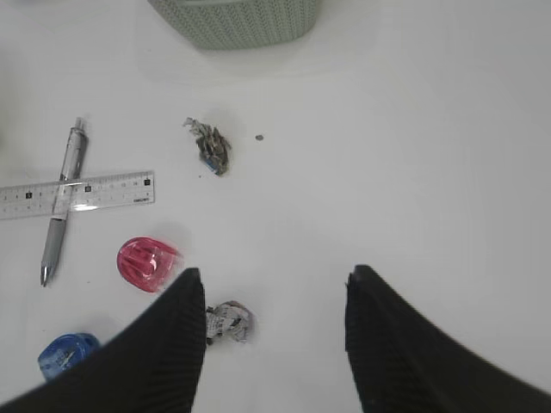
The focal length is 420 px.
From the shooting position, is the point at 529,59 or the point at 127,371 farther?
the point at 529,59

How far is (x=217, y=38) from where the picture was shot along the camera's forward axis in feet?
1.172

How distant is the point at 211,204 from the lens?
0.348m

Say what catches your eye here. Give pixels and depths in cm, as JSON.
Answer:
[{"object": "paper scrap", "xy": [229, 321], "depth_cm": 29.0}]

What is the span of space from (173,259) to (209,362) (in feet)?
0.267

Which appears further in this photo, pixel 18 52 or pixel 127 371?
pixel 18 52

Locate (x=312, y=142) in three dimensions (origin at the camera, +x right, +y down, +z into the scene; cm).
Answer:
(2.8, -4.0, 34.8)

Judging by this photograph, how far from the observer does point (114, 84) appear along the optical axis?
0.396 metres

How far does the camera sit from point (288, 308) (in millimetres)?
315

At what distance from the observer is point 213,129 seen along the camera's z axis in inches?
14.40

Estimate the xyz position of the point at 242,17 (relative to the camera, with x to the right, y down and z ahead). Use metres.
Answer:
(-0.027, -0.132, 0.324)

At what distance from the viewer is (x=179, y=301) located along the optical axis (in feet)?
0.305

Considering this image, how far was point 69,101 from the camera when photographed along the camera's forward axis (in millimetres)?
399

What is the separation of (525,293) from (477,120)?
0.430ft

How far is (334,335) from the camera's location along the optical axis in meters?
0.305

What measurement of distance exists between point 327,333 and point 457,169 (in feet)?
0.514

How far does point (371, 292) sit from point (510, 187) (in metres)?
0.262
